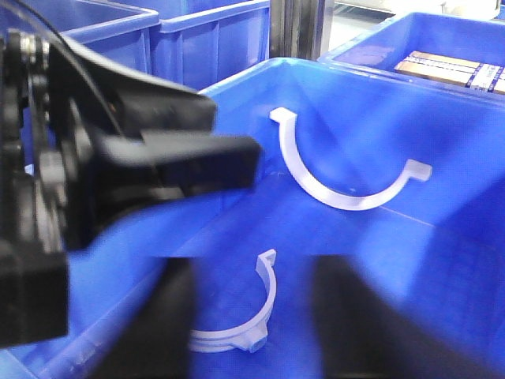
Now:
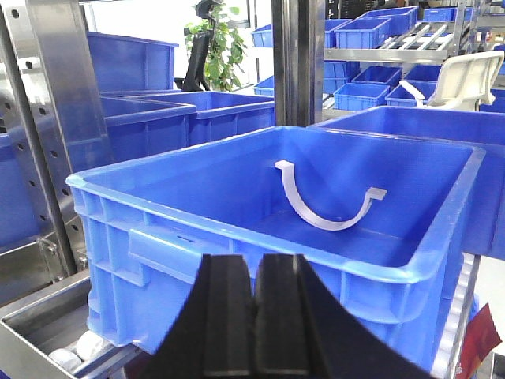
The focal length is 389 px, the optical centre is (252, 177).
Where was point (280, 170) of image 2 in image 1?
[277, 124]
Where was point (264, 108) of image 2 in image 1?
[256, 9]
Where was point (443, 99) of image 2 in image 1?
out of view
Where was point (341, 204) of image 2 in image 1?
[357, 172]
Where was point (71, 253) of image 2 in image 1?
out of view
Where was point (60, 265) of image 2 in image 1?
out of view
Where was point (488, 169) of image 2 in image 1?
out of view
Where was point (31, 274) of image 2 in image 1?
out of view
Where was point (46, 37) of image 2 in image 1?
out of view
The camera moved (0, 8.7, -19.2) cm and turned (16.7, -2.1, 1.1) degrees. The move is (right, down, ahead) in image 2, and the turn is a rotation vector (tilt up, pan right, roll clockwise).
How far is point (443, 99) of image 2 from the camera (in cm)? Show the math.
Match in image 1: out of view, so can't triangulate
Depth by eye ≈ 216.1 cm
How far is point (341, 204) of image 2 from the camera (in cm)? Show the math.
Match in image 1: (357, 172)
Lens distortion: small
With the camera's turn undone = (357, 172) rotated by (-16.7, 2.1, -1.1) degrees = (378, 287)
Disparity in y = 287 - 204 = 83 px
Pixels from centre = 287 - 177 = 110 px
Depth = (focal length × move down - pixels from centre × move ahead) / disparity = (389 × 8.7 - 110 × (-19.2)) / 83 = (3384.3 - (-2112)) / 83 = 5496.3 / 83 = 66.2 cm
